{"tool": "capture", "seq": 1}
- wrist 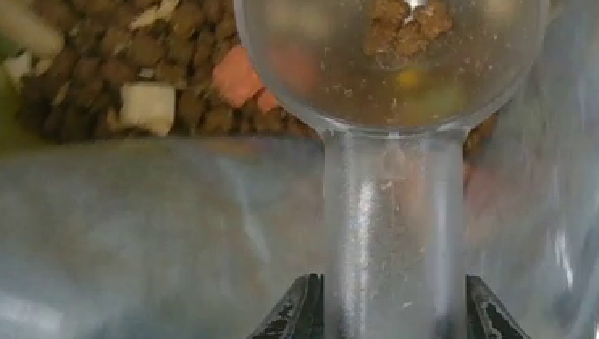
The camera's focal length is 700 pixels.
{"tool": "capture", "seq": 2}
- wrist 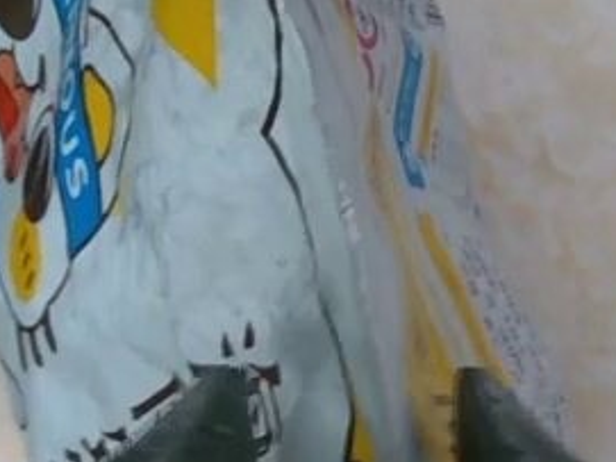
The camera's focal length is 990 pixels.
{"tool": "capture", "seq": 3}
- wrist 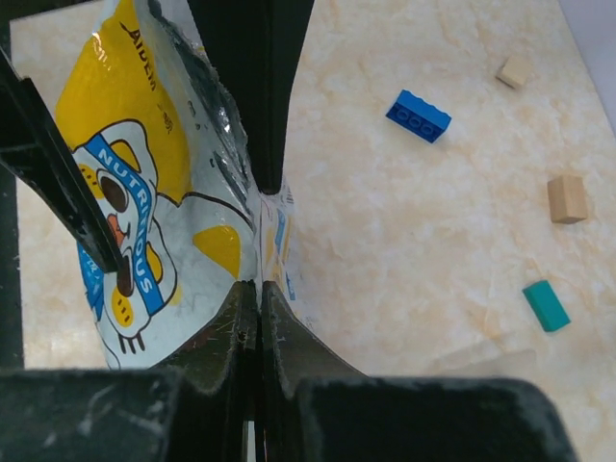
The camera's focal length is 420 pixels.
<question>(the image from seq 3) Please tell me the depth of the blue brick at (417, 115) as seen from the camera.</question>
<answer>47.0 centimetres.</answer>
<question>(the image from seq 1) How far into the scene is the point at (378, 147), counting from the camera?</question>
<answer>11.6 centimetres.</answer>
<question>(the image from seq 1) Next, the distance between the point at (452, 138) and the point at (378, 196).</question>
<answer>1.6 centimetres.</answer>
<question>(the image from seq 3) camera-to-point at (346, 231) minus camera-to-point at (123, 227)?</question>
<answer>25.8 centimetres.</answer>
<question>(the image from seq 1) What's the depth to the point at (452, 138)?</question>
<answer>11.4 centimetres.</answer>
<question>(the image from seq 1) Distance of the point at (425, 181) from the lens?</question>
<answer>11.4 centimetres.</answer>
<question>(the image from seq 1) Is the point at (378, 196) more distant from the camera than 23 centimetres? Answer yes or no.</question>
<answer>No.</answer>
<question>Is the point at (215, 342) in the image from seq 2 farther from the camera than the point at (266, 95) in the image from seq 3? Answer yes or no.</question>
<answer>Yes.</answer>
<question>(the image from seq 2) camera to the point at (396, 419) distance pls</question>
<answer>13.9 centimetres.</answer>
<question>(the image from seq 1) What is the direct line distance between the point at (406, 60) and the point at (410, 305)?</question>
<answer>4.1 centimetres.</answer>
